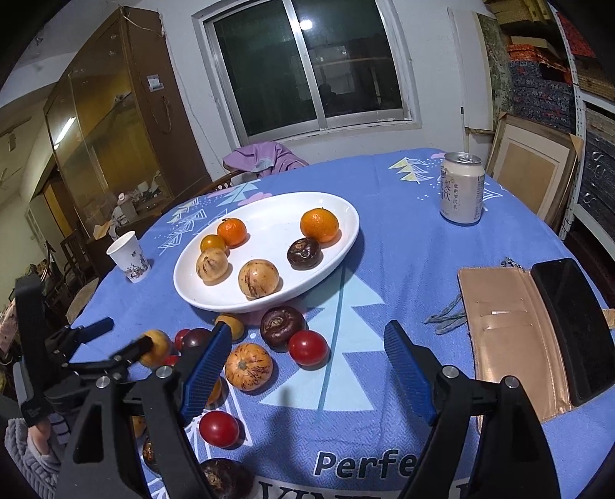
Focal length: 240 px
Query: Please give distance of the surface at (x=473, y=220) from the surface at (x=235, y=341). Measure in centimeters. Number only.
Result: 33.3
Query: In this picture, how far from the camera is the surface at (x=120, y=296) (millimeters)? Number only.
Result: 343
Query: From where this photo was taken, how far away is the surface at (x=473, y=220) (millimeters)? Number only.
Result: 265
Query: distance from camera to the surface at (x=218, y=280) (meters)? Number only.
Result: 0.294
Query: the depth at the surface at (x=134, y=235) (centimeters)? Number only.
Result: 35.5
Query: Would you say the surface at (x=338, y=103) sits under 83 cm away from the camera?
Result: No.
